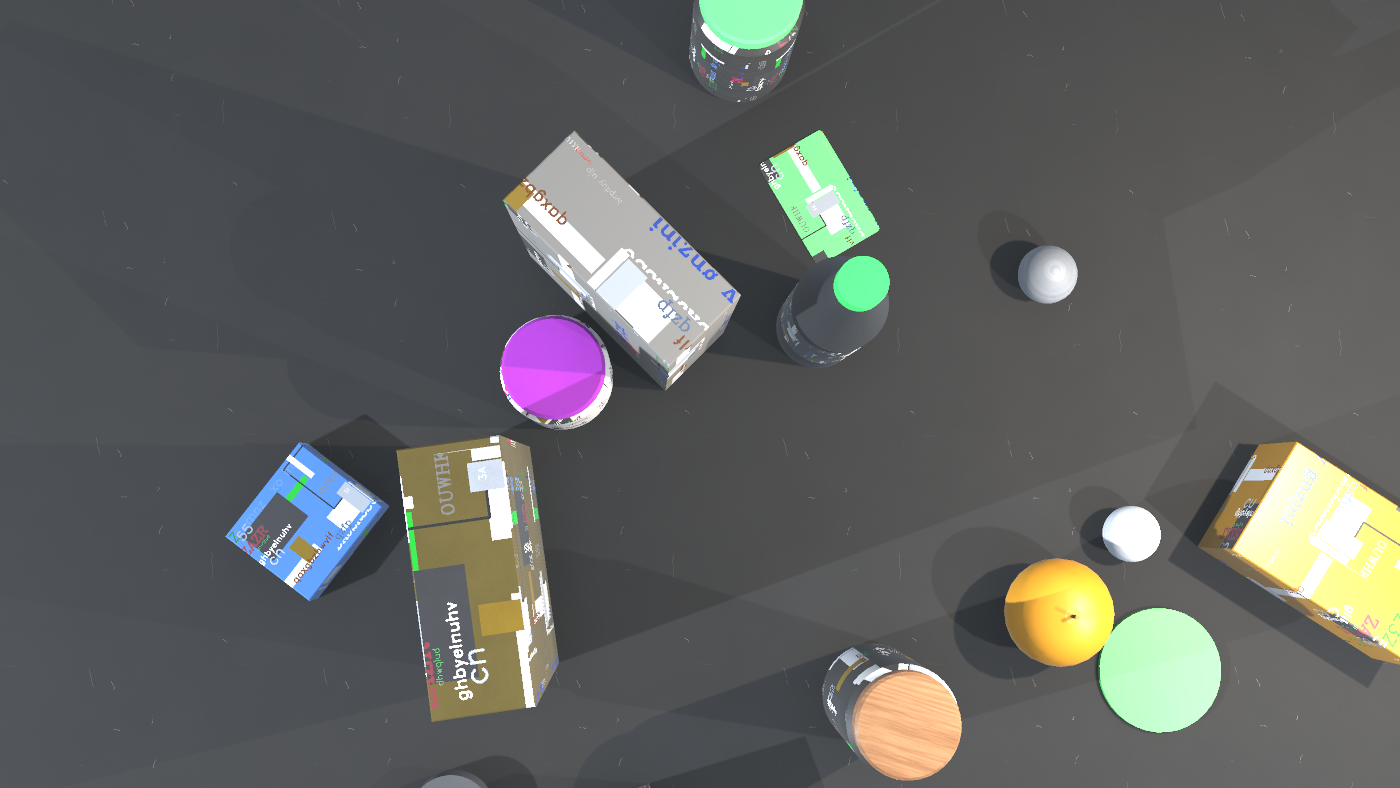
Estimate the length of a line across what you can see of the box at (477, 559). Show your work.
Real size: about 15.4 cm
Opposite edges: (461, 441), (498, 711)
Size in pixels = sqrt((498 - 461)^2 + (711 - 441)^2) = 273 px
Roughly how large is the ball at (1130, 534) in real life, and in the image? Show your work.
Real size: about 3.9 cm
Opposite edges: (1102, 534), (1160, 534)
Size in pixels = 1160 - 1102 = 58 px
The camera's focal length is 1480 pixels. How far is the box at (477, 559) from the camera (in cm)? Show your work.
Depth = focal length * real size / size in pixels = 1480 * 15.4 / 273 = 83.5 cm
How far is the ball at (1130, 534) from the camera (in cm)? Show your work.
Depth = focal length * real size / size in pixels = 1480 * 3.9 / 58 = 99.5 cm
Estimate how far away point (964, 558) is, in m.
1.067
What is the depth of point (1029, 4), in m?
1.096
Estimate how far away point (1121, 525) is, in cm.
103.8
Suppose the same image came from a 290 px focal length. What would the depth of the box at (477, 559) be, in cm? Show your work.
Depth = focal length * real size / size in pixels = 290 * 15.4 / 273 = 16.4 cm
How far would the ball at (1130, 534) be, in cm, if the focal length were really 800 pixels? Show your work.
Depth = focal length * real size / size in pixels = 800 * 3.9 / 58 = 53.8 cm
